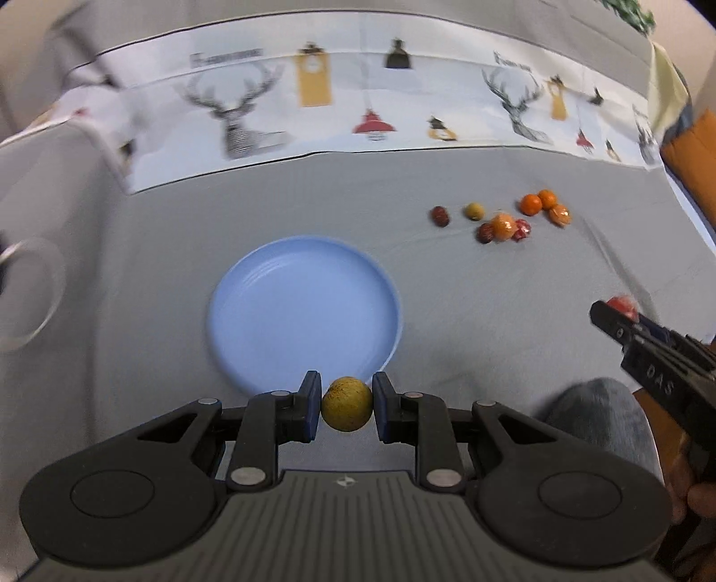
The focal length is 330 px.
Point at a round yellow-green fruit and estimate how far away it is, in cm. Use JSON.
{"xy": [347, 404], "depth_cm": 12.1}
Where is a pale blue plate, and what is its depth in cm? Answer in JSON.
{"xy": [304, 314], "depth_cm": 35.6}
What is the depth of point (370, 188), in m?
0.479
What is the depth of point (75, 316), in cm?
27.0
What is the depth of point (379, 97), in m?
0.554
